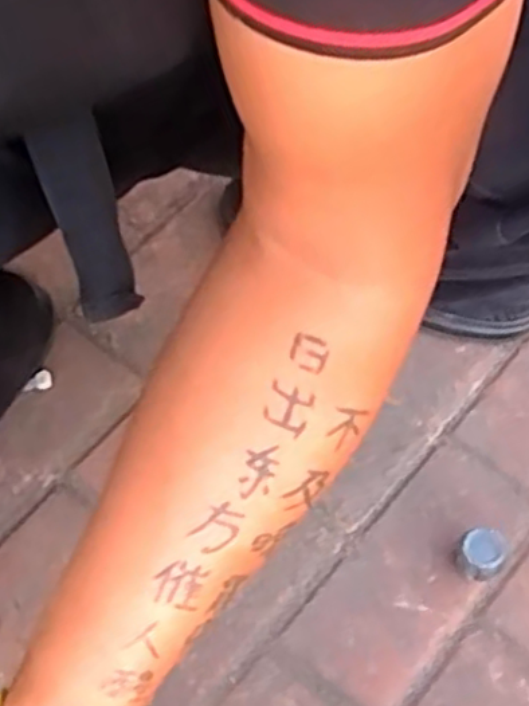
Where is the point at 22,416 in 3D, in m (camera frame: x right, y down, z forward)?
(-0.180, 0.051, 0.636)

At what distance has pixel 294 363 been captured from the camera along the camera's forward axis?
0.291 metres

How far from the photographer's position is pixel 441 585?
0.543m

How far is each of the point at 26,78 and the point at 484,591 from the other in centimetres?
42.3

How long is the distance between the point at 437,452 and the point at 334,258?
0.350m

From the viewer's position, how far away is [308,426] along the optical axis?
29.5 centimetres

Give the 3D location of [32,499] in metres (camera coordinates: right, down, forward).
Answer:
(-0.168, 0.110, 0.610)

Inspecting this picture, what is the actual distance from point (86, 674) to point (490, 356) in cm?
43.9

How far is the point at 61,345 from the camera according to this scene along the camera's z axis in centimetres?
66.0

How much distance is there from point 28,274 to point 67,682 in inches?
18.04

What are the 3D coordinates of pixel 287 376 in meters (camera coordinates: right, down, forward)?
(0.009, 0.009, 0.291)

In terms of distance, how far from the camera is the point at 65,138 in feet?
1.243

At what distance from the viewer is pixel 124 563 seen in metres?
0.302

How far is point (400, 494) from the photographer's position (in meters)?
0.587

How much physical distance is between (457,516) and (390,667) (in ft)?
0.388

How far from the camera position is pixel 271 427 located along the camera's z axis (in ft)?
0.964

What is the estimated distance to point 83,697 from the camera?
0.293 metres
